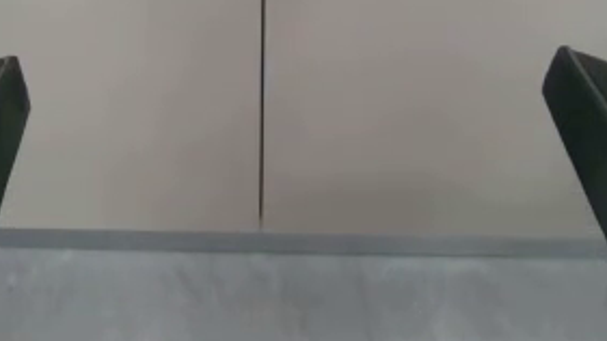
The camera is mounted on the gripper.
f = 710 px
depth of pixel (582,260)
(Unit: centimetres) 86.7 cm
Pixel (322,59) is how far from the camera in centimetres? 57.5 cm
So how far away from us is pixel (446,214) in this picture in centimetres? 74.1 cm
am i right that pixel (68,143) is further from camera than pixel (227,9) Yes
What's the depth of pixel (126,52) in this frame in centimetres? 55.5 cm
